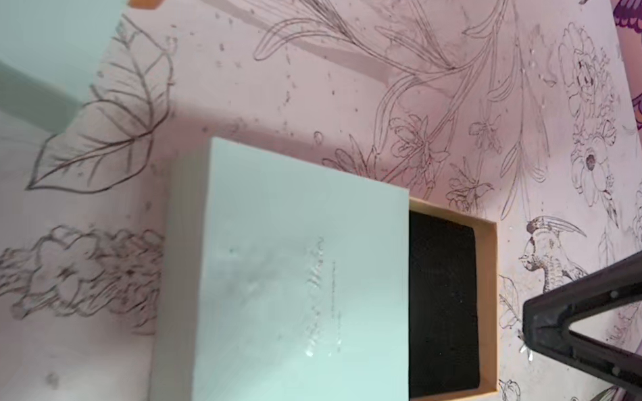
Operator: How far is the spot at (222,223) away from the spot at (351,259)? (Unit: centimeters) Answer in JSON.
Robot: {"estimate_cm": 5.3}
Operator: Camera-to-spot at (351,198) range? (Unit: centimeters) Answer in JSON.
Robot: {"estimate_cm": 18.1}
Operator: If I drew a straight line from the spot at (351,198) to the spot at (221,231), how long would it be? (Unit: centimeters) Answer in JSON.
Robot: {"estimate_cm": 5.5}
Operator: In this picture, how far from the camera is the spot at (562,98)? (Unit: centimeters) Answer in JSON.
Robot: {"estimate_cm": 39.5}
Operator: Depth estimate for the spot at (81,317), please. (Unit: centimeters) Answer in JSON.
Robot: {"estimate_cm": 15.6}
